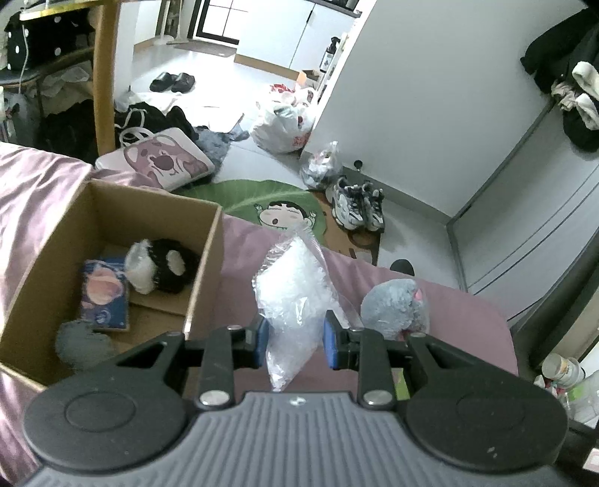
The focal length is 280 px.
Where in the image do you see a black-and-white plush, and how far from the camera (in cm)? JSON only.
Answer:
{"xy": [160, 270], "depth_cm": 24.1}

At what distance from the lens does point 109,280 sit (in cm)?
22.0

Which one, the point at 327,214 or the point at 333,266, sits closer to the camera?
the point at 333,266

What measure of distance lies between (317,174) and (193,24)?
7.753ft

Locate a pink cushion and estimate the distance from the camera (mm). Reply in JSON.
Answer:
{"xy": [160, 163], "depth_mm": 837}

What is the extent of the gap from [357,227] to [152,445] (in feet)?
3.511

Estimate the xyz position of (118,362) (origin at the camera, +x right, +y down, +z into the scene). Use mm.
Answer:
(-56, 35, 69)

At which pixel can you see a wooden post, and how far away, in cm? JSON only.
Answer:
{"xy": [102, 75], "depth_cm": 55.4}

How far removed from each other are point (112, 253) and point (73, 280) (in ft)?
0.207

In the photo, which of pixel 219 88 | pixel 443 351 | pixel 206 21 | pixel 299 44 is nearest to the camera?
pixel 443 351

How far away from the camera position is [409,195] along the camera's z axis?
1317 millimetres

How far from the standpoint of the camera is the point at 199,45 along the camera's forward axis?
198.8 centimetres

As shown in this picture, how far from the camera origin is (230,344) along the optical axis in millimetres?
89

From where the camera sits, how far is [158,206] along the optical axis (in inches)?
9.24

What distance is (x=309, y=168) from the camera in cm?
113.6

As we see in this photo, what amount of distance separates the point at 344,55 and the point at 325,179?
553 mm

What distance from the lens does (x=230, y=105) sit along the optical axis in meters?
1.403

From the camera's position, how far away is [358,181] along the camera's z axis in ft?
3.938

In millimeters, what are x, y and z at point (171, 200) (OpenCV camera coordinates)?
(-113, -44, 230)

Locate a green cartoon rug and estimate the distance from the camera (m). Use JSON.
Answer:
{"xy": [269, 206], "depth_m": 1.029}

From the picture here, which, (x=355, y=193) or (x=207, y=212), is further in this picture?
(x=355, y=193)

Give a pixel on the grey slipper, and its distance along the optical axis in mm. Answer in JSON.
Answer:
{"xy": [395, 309], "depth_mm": 275}

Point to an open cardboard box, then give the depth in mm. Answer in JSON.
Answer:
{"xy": [203, 274], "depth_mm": 196}
